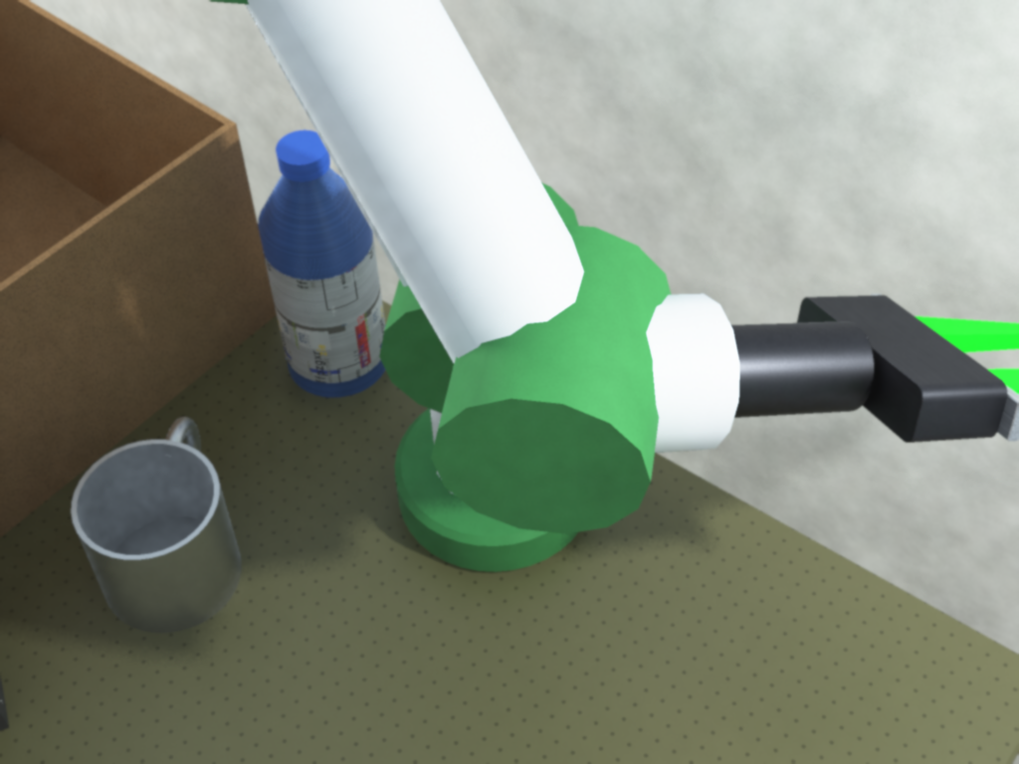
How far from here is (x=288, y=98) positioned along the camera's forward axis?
1354mm

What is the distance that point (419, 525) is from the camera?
911 millimetres

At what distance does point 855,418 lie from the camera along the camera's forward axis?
115.3cm

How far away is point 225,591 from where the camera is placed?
90.2cm

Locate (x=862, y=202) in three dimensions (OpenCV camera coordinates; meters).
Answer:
(0.230, -0.117, 1.007)

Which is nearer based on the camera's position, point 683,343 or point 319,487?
point 683,343

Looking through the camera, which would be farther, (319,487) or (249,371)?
(249,371)

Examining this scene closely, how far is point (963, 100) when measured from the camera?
904mm

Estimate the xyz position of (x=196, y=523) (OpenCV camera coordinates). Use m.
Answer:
(-0.191, 0.086, 0.942)

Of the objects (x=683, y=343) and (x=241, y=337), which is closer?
(x=683, y=343)

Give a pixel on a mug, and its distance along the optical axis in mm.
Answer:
(155, 517), 942 mm

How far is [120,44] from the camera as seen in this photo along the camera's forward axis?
1.474 m

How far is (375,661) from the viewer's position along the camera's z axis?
0.882 meters

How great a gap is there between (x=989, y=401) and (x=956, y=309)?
1.138ft

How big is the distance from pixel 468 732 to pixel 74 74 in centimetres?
50.8

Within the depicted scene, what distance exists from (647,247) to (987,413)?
0.514m

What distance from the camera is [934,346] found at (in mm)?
716

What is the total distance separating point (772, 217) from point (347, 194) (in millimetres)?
318
